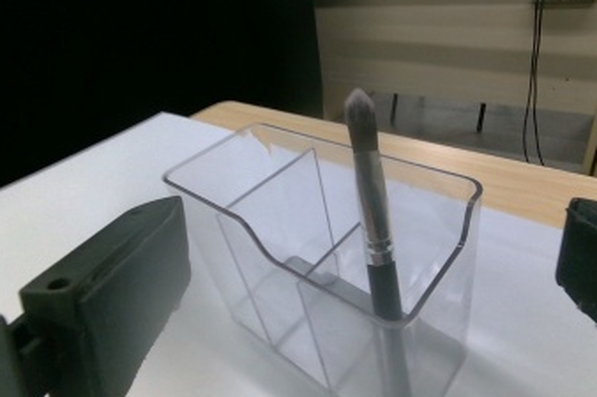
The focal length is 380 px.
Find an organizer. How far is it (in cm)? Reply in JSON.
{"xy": [265, 187], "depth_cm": 16.7}
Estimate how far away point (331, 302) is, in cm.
12.5
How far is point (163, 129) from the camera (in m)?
0.48
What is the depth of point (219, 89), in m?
1.02
